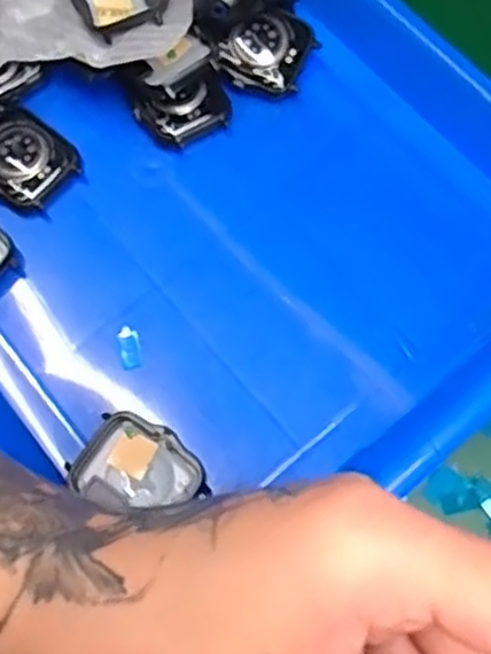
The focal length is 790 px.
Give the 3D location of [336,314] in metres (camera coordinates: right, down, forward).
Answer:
(0.037, -0.005, 0.327)

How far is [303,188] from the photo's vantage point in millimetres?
344

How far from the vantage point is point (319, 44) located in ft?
1.14

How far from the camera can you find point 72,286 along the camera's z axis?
1.059 feet

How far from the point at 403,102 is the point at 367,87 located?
1.7 cm

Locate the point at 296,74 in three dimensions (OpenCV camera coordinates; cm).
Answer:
(2.2, -11.1, 34.5)

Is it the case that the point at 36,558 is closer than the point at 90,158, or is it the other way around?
the point at 36,558

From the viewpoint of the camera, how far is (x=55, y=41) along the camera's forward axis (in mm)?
321

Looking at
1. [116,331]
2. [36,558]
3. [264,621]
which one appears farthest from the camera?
[116,331]

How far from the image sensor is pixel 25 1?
324 millimetres

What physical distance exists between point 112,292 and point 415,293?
12.4 centimetres

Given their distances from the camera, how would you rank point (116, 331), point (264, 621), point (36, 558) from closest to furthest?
point (264, 621) → point (36, 558) → point (116, 331)

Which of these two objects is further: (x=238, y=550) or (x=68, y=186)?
(x=68, y=186)

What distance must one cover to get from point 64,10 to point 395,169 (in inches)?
6.10

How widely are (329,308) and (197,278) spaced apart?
5.6cm

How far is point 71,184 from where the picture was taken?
33.5 cm

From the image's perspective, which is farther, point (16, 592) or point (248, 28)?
point (248, 28)

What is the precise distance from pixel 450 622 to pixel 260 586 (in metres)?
0.04

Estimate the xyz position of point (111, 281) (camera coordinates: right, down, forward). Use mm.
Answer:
(-55, -19, 324)

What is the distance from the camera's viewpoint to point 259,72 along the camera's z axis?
0.34m

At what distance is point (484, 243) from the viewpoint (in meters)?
0.33

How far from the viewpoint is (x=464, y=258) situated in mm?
329
